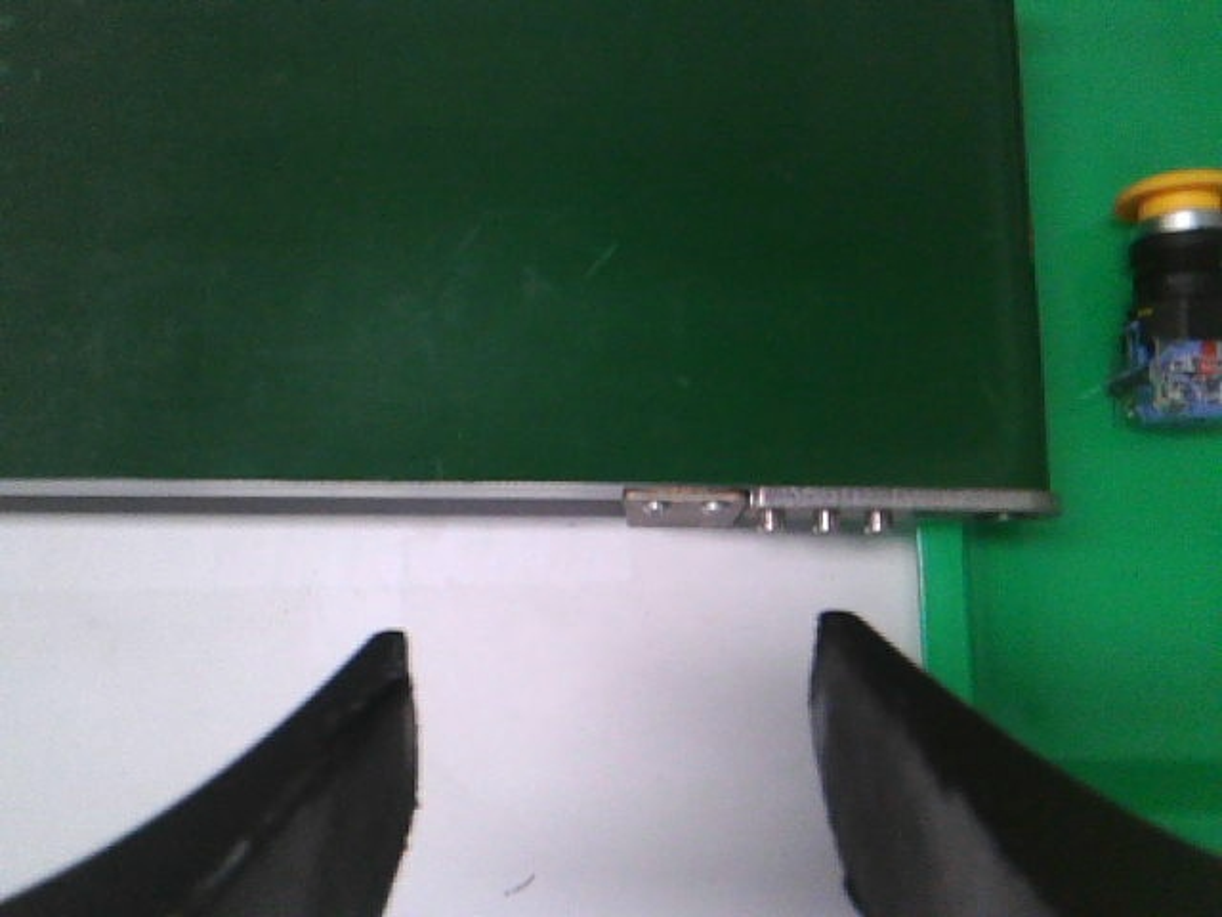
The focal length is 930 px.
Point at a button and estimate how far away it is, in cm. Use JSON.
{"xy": [1165, 304], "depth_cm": 28.3}
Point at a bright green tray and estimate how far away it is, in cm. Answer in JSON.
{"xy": [1100, 650], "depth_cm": 27.2}
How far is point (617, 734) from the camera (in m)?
0.276
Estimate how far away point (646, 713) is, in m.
0.277
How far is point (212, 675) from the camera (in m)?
0.277
